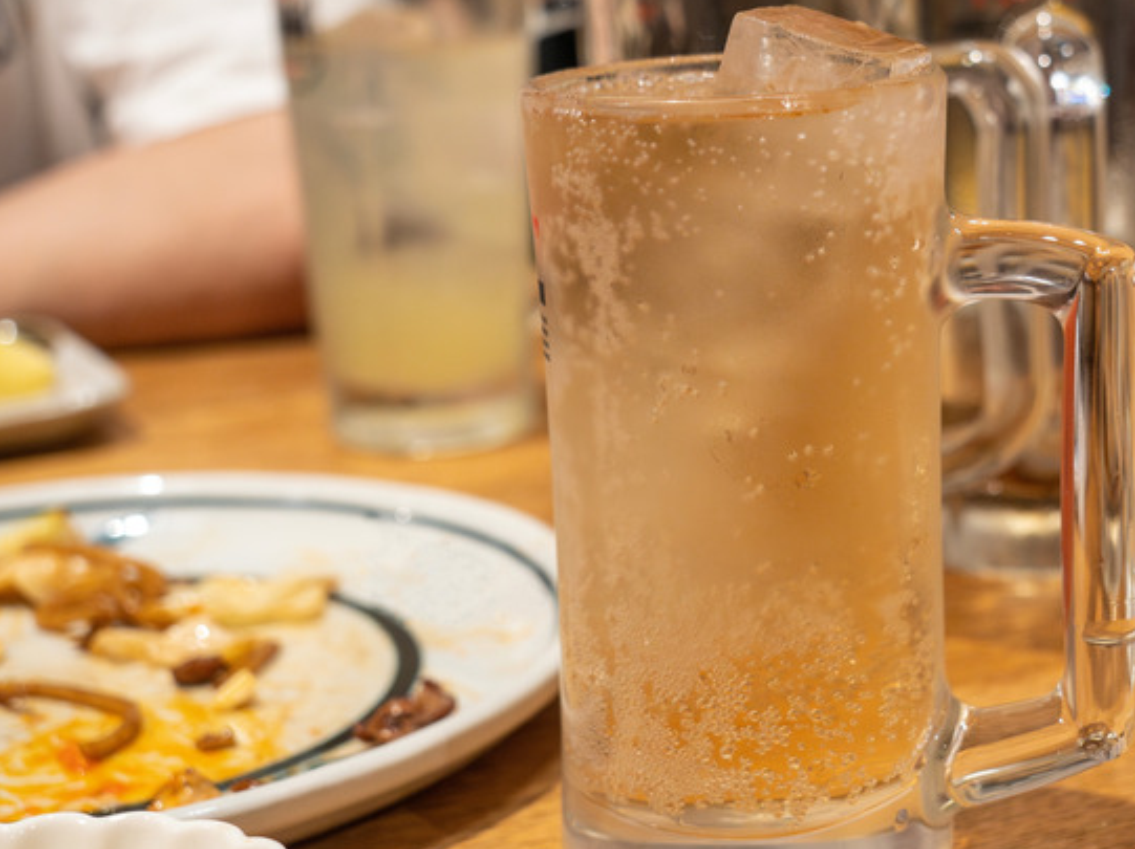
### Which object, the lemon wedge or the glass rim at (x=689, y=103), has more distance to the camera?
the lemon wedge

### Could you estimate how far the ice cube at (x=810, y=53) is from the camera? I need it in centimeters. Roughly is fine. Write numbers in words.
forty-six centimetres

### What does the ice cube at (x=810, y=53) measure lengthwise? I need it in centimeters. Roughly is fine. Write numbers in words.
four centimetres

### What is the longest dimension of the glass rim at (x=689, y=103)? I need it in centimeters. Roughly is fine. Write numbers in words.
eight centimetres

